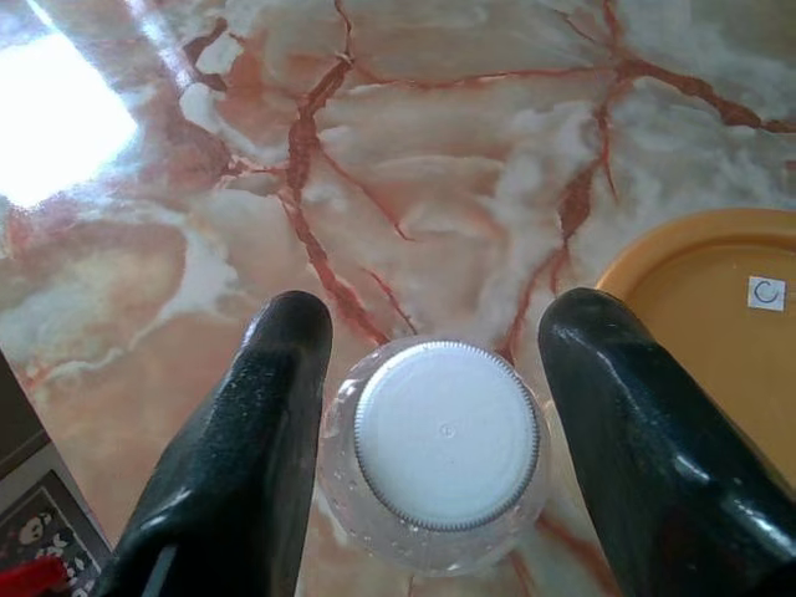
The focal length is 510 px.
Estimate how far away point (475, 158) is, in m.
0.26
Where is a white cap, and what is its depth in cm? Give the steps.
Location: (445, 432)
Edge pixels: (446, 341), (446, 529)
Apparent size = 529 - 341 = 188 px
Actual size ≈ 2.9 cm
Distance from the camera = focal length · actual size / apparent size = 510 · 2.9 / 188 = 7.9 cm
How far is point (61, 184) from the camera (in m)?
0.26
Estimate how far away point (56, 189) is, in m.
0.26
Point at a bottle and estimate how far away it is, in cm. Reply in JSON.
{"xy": [432, 460], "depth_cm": 8.0}
